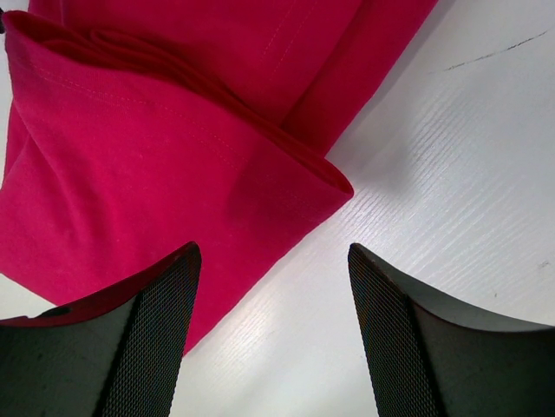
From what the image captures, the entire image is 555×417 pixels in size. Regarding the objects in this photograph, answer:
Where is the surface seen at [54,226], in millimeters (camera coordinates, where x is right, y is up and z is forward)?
(-132, -11, 197)

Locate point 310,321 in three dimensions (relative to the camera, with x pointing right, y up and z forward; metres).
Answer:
(0.021, -0.075, 0.225)

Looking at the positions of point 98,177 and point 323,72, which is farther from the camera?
point 98,177

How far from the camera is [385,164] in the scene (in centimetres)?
16.8

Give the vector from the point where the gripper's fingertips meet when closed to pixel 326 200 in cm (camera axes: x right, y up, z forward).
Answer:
(2.5, 2.2, 0.7)

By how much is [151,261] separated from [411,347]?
0.512 ft

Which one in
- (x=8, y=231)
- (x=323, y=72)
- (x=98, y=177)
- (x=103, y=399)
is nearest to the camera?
(x=103, y=399)

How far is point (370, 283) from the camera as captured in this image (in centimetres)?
11.5

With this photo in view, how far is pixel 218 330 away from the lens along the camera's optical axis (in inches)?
9.83

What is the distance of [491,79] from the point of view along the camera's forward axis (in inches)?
5.61

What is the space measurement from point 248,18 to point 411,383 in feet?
0.454

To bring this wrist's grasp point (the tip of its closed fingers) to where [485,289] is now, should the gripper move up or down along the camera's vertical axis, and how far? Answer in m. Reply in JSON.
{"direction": "down", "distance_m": 0.027}

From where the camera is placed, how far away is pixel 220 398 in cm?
28.9

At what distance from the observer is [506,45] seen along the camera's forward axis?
0.136m

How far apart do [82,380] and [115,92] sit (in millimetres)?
115

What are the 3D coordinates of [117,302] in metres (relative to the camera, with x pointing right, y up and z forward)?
(-0.039, -0.023, 0.082)

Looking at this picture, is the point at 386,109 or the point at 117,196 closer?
the point at 386,109

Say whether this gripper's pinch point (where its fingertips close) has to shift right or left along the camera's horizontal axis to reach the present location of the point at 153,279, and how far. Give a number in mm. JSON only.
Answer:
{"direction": "left", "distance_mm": 34}

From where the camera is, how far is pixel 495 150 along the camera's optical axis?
0.154 m

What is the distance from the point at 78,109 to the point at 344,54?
12.0cm

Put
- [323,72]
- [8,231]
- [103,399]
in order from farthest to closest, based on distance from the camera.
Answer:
[8,231], [323,72], [103,399]

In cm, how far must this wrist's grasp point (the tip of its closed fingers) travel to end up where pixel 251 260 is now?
4.0

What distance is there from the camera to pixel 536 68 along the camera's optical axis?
5.41 inches

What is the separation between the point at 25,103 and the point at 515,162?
229mm

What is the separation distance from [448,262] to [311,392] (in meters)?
0.149

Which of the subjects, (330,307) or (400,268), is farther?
(330,307)

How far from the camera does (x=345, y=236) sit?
0.191 meters
